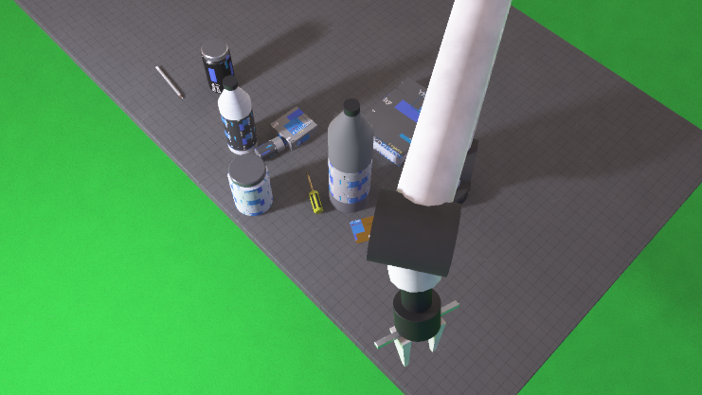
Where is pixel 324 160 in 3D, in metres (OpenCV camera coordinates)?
(-0.060, -0.084, 1.459)

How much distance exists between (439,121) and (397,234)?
0.145 metres

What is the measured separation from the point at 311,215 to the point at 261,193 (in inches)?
5.06

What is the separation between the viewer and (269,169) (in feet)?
4.739

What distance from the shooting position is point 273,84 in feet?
5.158

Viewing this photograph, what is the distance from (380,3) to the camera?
5.667 feet

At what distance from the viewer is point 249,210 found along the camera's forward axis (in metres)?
1.356

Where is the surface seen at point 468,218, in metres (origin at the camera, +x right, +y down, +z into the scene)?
(0.253, 0.045, 1.386)

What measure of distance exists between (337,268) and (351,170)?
211 millimetres

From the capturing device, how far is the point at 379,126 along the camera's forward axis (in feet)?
4.828

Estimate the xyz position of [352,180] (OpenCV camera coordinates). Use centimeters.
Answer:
(0.4, -3.4, 127.8)

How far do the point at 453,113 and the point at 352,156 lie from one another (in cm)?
46.1

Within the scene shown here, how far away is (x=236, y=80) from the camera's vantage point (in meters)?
1.301

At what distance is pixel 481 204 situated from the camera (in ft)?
4.611

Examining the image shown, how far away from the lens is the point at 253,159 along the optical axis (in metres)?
1.303

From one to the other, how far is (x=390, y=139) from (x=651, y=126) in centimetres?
63.4

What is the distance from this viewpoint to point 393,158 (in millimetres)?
1448
